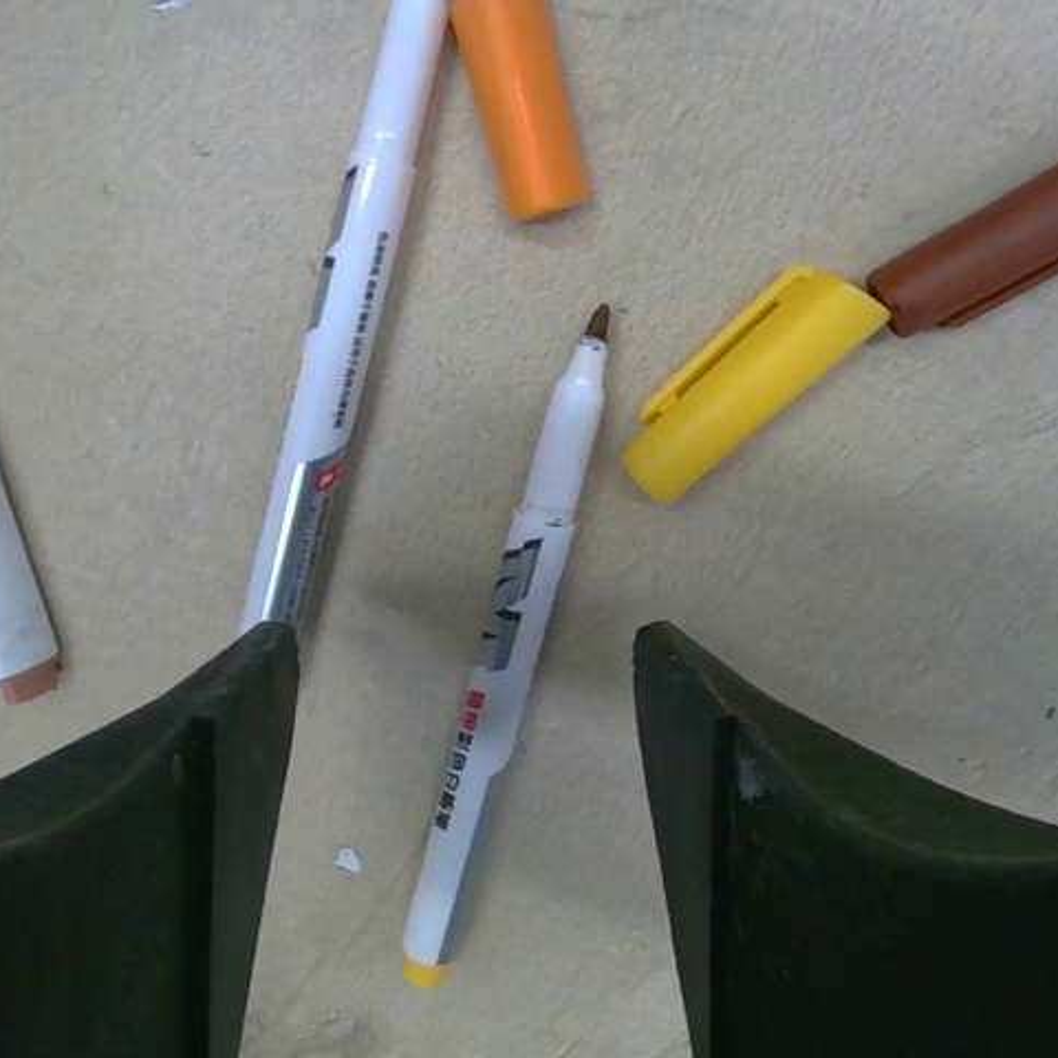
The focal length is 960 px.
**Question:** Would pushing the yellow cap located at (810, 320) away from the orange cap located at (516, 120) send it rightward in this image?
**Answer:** yes

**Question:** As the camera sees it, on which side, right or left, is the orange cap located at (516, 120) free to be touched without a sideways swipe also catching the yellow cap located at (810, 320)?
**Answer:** left

